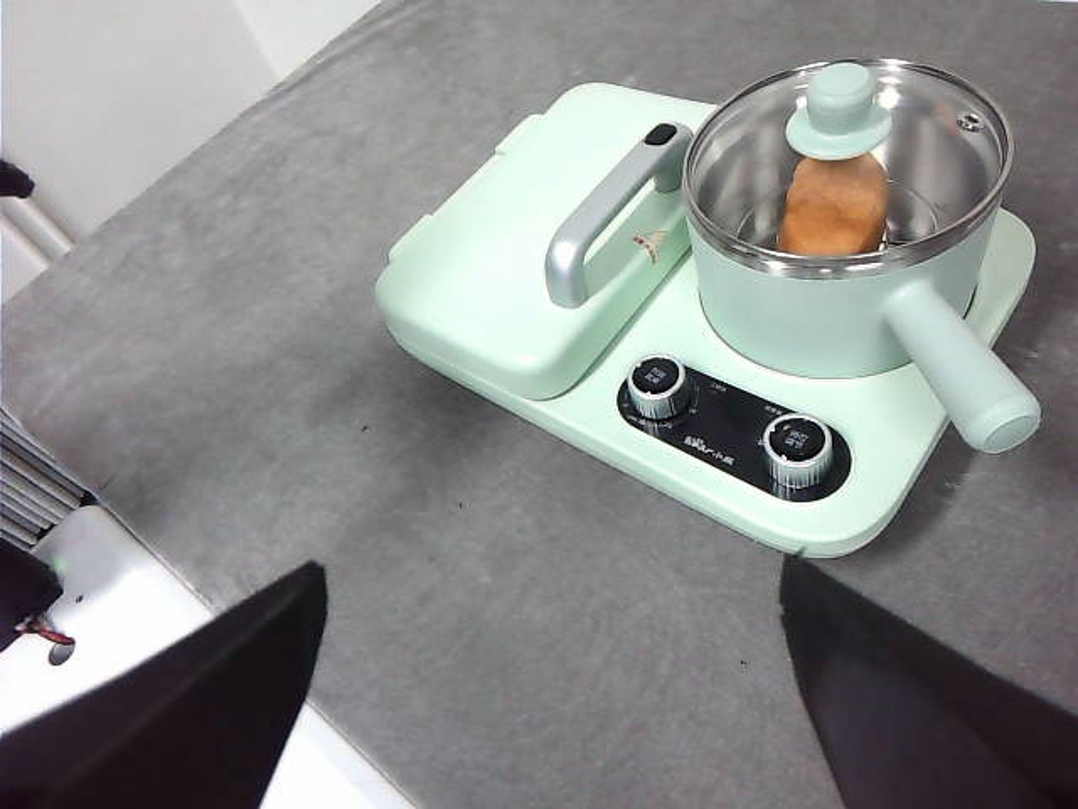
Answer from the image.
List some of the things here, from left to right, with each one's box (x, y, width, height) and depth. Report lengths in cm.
light green electric cooker: [376, 61, 663, 495]; 45.8 cm
glass pot lid: [684, 59, 328, 219]; 38.6 cm
light green pot: [684, 61, 357, 391]; 38.6 cm
brown bread: [778, 153, 110, 103]; 38.0 cm

